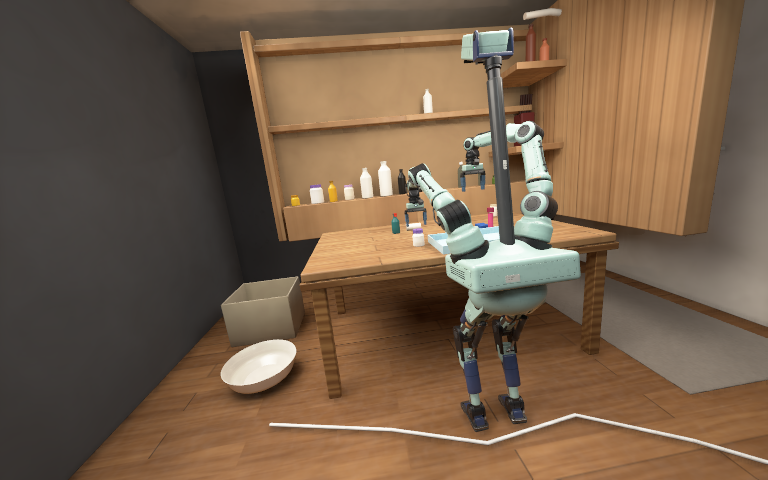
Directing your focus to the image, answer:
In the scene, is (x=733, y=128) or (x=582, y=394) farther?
(x=733, y=128)

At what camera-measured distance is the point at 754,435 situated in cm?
114.1

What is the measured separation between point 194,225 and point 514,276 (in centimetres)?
259.5

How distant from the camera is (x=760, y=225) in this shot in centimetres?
174.9

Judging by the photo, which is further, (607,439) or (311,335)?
(311,335)

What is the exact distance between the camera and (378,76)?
7.955ft

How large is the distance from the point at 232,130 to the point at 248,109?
0.278 meters

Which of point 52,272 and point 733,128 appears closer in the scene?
point 52,272

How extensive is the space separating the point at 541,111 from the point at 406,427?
8.680ft

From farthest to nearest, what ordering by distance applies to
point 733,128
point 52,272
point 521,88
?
1. point 521,88
2. point 733,128
3. point 52,272

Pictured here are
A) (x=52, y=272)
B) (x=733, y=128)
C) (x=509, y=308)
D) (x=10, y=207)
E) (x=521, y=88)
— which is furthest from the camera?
(x=521, y=88)

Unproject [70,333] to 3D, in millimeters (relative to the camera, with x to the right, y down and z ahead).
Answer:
(-1487, 444, 1327)

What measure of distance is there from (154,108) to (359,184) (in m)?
1.653

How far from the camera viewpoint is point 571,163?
2198 mm

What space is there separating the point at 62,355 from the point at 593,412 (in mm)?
2474

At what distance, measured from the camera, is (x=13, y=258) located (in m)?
1.145

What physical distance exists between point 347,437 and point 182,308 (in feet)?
5.450

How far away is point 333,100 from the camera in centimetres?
242.5

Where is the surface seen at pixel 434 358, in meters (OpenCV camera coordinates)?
(0.326, 0.766, 1.807)

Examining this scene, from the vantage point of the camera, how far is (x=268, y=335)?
7.166 feet

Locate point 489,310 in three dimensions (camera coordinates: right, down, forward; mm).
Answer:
(385, 258, 1022)

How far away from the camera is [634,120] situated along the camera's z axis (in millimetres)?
1680

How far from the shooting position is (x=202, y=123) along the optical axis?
9.174 ft
